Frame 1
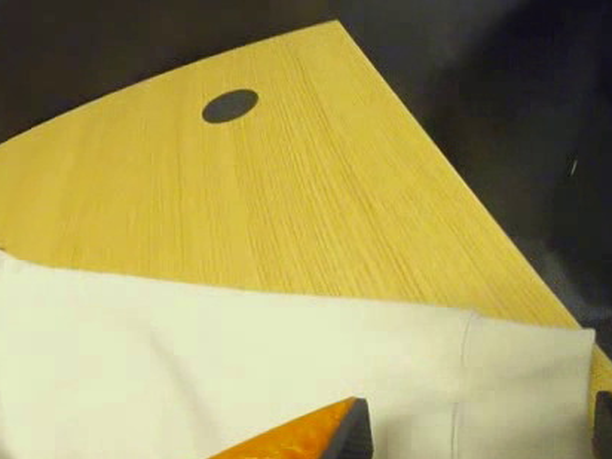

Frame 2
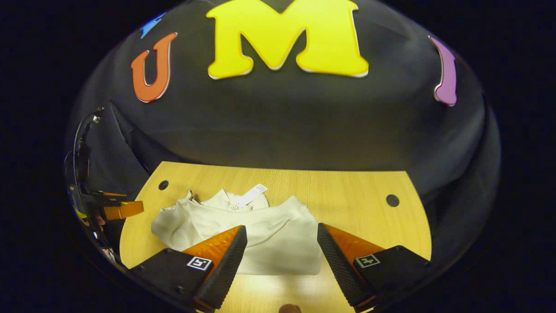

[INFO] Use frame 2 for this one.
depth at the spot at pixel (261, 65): 255 mm
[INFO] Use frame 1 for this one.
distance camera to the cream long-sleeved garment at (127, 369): 232 mm
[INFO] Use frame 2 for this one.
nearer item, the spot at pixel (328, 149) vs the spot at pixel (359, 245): the spot at pixel (359, 245)
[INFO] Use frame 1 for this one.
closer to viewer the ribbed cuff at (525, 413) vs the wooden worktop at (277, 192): the ribbed cuff
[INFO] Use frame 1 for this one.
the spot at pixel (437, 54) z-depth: 531 mm
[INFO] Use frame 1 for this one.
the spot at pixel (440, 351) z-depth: 185 mm
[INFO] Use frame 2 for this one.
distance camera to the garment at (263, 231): 314 mm
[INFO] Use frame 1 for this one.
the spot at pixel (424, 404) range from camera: 171 mm
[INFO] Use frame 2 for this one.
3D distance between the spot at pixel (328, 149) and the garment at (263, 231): 318 mm
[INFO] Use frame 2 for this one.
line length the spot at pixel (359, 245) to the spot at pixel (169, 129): 629 mm
